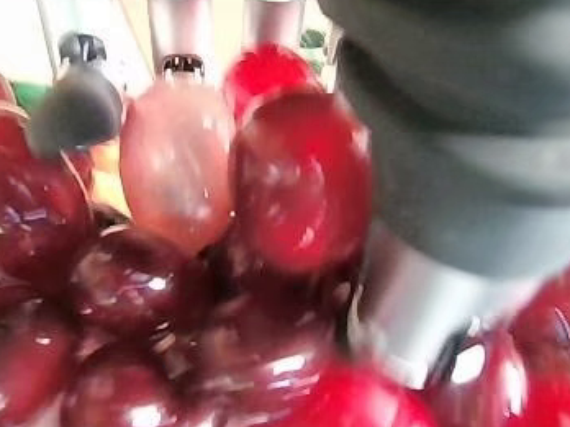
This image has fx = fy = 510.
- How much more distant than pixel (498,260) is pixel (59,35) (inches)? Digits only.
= 1.5
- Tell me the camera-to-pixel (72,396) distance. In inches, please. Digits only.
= 3.4
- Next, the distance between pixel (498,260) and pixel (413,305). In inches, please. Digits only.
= 0.7
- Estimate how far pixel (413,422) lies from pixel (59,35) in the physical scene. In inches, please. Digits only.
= 4.3
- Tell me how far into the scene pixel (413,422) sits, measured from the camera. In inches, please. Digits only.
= 4.0
